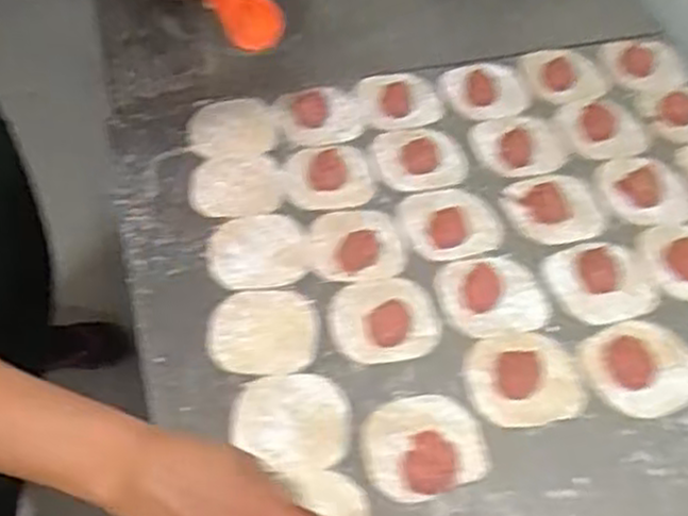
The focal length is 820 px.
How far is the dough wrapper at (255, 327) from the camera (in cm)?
64.1
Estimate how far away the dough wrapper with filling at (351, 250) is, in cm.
68.7
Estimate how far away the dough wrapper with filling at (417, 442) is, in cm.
57.5
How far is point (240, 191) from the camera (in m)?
0.737
